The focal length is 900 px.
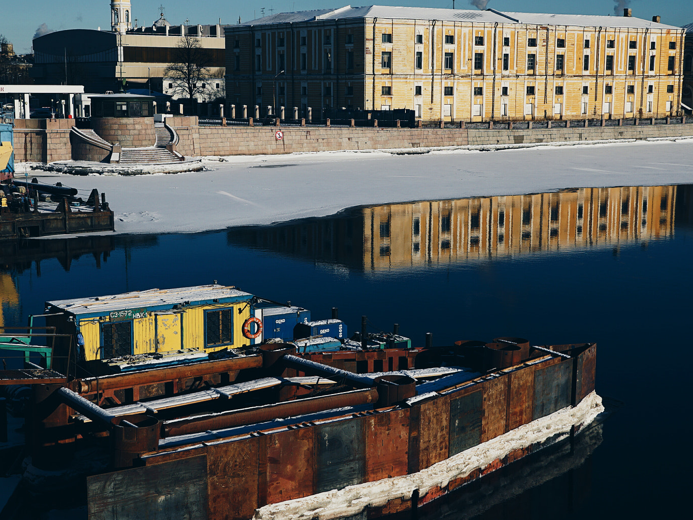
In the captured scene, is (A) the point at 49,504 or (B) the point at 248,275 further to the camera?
(B) the point at 248,275

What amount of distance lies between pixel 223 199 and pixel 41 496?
1734 inches

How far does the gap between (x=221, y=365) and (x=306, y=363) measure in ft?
6.89

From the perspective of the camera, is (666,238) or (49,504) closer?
(49,504)

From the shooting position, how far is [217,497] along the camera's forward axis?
1703 cm

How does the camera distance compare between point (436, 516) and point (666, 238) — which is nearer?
point (436, 516)

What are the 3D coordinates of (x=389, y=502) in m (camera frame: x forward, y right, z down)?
(19.23, 0.92, 5.18)

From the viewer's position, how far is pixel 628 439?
914 inches

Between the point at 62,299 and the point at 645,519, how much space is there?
24683mm

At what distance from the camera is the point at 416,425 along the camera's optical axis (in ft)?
64.0

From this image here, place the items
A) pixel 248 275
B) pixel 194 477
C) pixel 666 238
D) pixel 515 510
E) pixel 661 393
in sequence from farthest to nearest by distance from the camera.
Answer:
1. pixel 666 238
2. pixel 248 275
3. pixel 661 393
4. pixel 515 510
5. pixel 194 477

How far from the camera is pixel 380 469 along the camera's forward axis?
1913 cm

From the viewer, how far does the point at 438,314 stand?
3371 cm

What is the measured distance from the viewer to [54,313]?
23.6 metres

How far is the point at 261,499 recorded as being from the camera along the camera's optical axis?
57.9ft

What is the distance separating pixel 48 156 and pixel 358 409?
205 ft

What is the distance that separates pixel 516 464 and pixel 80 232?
35.2m

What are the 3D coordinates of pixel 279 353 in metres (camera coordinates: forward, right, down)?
(22.42, -1.67, 2.32)

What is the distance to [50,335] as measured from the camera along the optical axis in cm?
2068

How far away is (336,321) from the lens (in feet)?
91.8

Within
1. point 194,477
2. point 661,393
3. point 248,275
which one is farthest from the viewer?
point 248,275

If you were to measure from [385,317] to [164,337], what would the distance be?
11249 millimetres

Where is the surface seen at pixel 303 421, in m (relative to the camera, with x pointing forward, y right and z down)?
(19.45, -0.92, 3.50)
